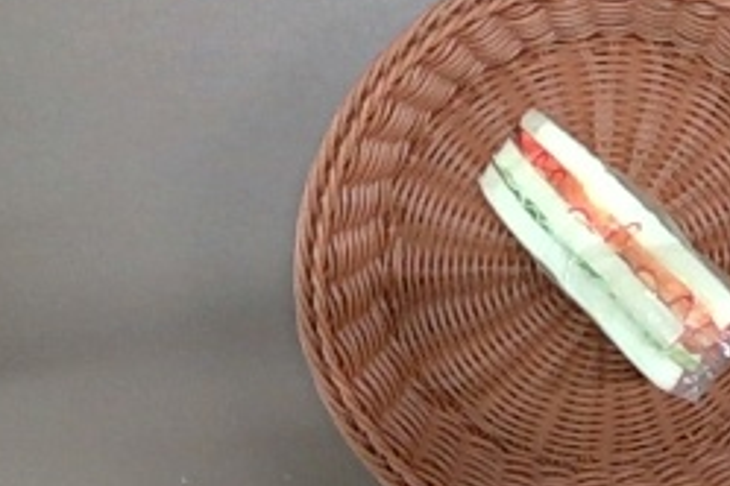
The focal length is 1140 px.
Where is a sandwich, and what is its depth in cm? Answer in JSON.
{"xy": [611, 253], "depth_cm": 48.1}
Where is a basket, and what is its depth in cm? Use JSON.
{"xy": [444, 384], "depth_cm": 57.3}
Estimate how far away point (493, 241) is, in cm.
56.1
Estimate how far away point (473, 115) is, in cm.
55.1
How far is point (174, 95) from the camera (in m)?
0.555
